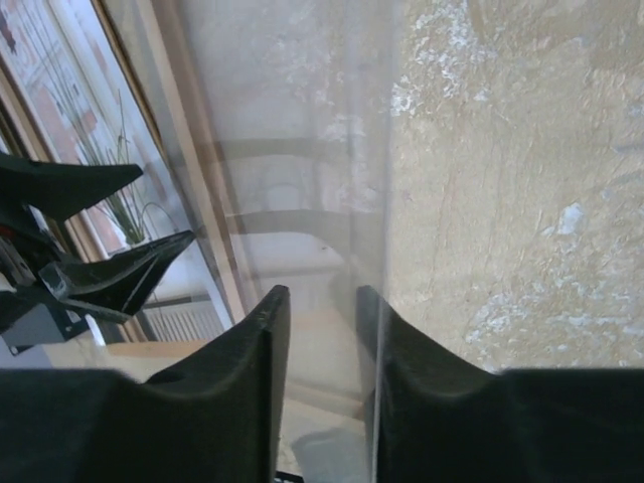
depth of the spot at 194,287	39.3cm
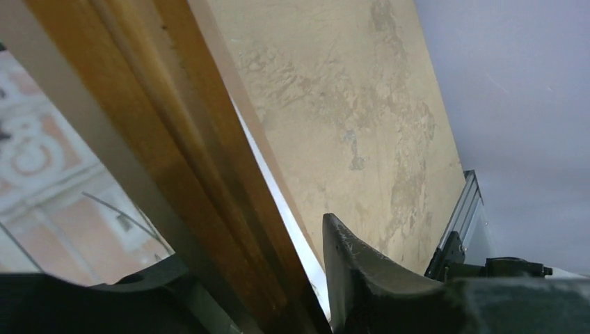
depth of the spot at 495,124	61.4cm
